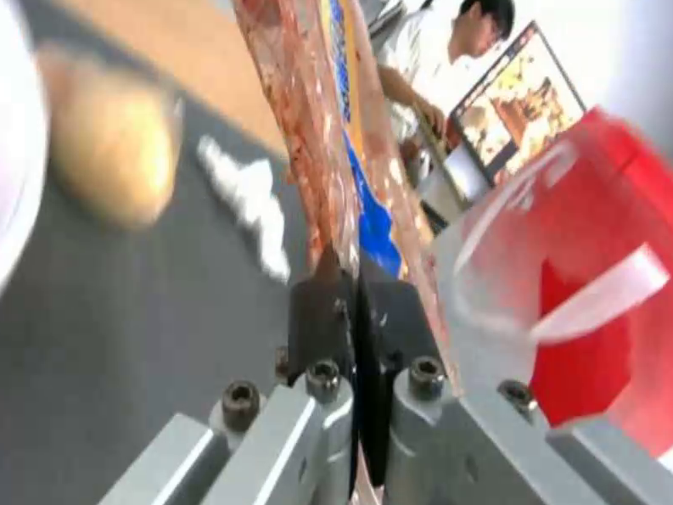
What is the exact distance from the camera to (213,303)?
0.303 m

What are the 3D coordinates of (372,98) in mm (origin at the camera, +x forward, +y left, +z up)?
(171, -14, 47)

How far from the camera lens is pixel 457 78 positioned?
6.990ft

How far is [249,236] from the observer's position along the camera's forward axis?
379 millimetres

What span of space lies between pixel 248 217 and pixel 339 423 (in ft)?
0.934

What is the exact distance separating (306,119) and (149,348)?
167mm

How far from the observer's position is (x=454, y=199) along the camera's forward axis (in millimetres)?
1617

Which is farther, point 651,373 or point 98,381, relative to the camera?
point 651,373

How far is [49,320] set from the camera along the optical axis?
8.08 inches

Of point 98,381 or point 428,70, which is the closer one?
point 98,381

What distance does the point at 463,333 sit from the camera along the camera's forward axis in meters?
0.376

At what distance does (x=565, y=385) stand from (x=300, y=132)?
0.950 ft

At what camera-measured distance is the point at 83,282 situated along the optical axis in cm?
23.0

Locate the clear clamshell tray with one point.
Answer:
(328,112)

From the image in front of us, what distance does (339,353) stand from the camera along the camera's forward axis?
0.101 metres

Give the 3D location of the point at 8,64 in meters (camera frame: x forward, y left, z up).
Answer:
(0.142, 0.118, 0.051)

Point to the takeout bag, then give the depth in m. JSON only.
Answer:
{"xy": [633, 256], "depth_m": 0.304}

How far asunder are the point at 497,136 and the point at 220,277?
144.4cm

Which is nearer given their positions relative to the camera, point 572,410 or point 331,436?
point 331,436
